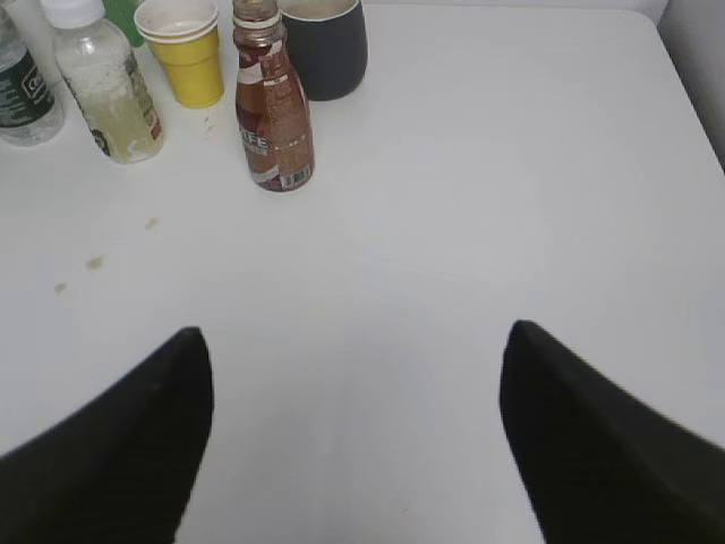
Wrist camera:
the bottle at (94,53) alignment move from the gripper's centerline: left by 7.3 inches and up by 1.4 inches
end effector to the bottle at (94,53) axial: 13.3 inches
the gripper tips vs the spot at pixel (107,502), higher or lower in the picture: higher
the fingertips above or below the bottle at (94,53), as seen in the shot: below
